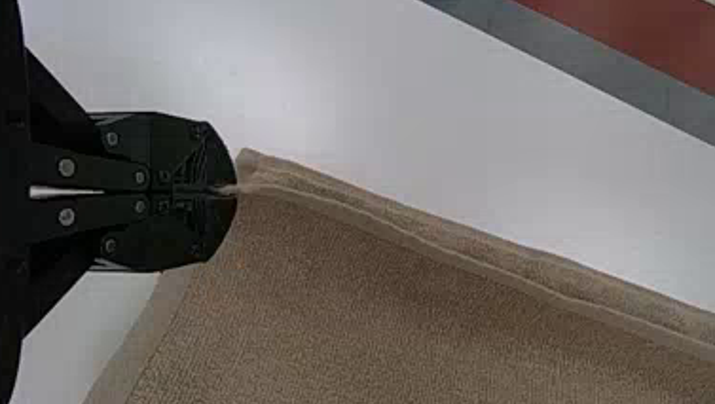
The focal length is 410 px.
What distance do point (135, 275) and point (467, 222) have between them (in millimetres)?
205

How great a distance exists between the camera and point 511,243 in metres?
0.28

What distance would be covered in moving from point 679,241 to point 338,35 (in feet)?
1.05

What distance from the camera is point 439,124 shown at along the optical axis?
12.55 inches

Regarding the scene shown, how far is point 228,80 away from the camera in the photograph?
30.2 centimetres

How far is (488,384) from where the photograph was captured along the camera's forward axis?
231mm

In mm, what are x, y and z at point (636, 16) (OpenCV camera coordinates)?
(1411, -941, 1978)

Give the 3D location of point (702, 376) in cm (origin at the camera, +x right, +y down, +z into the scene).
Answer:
(21.7, 11.0, 25.0)

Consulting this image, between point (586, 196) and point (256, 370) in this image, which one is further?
point (586, 196)

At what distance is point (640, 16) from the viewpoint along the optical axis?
1986mm

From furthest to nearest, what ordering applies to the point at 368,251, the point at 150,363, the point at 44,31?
1. the point at 44,31
2. the point at 368,251
3. the point at 150,363

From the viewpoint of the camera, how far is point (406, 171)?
0.29m

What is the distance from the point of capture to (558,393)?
0.23 m

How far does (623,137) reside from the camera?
35.0cm

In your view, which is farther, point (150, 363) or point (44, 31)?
point (44, 31)

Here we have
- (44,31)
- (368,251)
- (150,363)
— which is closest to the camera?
(150,363)

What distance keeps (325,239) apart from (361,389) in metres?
0.09

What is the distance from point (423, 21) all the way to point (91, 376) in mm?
359

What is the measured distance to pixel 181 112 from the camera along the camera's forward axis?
0.28 metres

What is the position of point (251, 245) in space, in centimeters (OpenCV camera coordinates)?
(-6.2, 2.5, 24.4)

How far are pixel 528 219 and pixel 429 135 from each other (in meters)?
0.10

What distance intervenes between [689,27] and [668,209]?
2431 millimetres

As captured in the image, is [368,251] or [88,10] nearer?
[368,251]
